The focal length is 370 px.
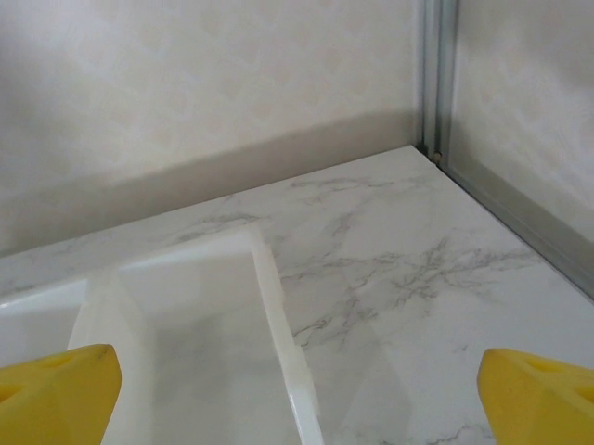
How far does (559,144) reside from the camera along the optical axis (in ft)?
1.043

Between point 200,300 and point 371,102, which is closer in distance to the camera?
point 200,300

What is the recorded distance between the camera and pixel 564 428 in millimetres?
65

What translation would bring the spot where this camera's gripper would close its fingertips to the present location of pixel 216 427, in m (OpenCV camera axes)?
(-0.054, 0.100, 0.150)

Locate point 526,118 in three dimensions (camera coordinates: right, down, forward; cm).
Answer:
(22.0, -10.3, 34.7)

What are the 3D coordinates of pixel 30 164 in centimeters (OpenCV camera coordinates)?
(-31.0, -7.1, 42.0)

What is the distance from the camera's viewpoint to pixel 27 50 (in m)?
0.354

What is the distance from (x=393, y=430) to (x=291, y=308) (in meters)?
0.123

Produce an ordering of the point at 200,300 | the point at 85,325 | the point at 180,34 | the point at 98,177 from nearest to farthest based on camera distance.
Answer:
the point at 85,325 → the point at 200,300 → the point at 180,34 → the point at 98,177

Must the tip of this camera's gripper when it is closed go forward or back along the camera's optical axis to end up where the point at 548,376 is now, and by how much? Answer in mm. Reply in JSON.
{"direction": "back", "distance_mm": 20}

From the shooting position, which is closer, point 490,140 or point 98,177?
point 490,140

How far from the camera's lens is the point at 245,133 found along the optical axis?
1.520ft

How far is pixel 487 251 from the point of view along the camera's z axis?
0.322m

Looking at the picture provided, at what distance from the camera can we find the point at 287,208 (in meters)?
0.430

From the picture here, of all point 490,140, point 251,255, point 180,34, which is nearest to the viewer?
point 251,255

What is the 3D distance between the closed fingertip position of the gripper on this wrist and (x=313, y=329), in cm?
20.5

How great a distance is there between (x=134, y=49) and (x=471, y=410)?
0.434 meters

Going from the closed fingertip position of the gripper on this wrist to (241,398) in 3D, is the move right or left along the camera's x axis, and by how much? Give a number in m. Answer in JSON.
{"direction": "left", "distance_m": 0.039}

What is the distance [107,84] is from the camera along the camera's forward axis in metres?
0.390

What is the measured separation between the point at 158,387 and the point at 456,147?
444 mm

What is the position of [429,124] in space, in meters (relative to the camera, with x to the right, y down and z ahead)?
(0.179, -0.137, 0.493)

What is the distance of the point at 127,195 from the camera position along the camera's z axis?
18.59 inches

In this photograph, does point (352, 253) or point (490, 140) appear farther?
point (490, 140)

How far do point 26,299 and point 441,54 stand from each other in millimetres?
484

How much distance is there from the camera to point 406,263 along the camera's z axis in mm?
329

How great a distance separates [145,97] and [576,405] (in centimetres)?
44.4

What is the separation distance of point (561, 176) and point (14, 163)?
570 millimetres
